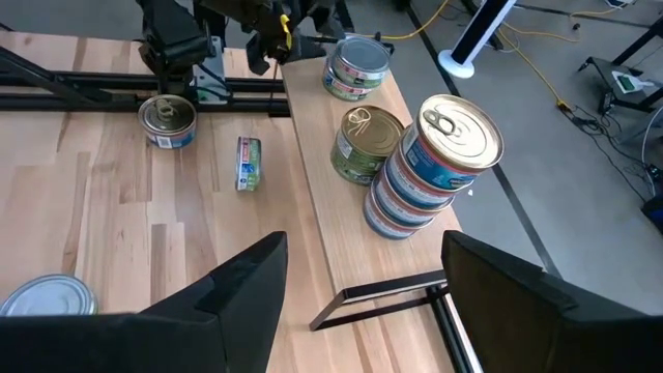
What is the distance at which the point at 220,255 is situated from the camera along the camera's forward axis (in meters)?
0.497

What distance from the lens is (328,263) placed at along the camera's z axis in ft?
1.254

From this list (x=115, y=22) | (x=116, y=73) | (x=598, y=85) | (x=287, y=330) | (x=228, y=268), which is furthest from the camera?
(x=598, y=85)

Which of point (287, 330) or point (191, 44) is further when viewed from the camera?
point (191, 44)

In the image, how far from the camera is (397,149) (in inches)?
13.51

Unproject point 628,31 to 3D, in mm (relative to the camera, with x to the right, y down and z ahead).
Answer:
(3438, -1858, 3961)

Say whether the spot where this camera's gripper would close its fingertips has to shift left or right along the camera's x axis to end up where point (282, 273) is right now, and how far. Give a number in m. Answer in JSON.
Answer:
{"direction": "left", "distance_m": 0.027}

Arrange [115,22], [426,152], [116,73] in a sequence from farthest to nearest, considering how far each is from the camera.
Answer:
[115,22] → [116,73] → [426,152]

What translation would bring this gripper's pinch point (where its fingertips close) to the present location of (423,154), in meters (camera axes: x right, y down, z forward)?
(0.066, -0.048, 0.196)

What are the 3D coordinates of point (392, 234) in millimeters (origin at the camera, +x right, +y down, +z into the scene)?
(64, 57, 409)

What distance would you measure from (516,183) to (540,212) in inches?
8.61

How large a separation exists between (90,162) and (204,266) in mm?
247

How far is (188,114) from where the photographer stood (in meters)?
0.565

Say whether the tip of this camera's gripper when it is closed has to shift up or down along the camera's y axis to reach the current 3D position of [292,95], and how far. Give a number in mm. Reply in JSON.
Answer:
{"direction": "up", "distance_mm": 157}

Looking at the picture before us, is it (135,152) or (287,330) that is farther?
(135,152)

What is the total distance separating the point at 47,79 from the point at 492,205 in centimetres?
196.4

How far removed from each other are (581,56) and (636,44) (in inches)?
16.93

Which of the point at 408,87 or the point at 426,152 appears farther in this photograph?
the point at 408,87

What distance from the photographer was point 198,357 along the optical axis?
5.2cm

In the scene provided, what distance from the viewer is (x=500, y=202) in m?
1.960

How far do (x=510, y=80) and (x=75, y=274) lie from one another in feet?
10.002

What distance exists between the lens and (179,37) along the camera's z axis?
495 mm

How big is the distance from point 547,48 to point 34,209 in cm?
390.1

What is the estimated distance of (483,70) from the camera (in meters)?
2.693

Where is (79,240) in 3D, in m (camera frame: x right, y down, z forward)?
(-0.355, 0.073, 0.454)

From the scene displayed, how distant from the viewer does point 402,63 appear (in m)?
2.448

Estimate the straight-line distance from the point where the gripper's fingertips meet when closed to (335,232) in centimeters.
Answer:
29.7
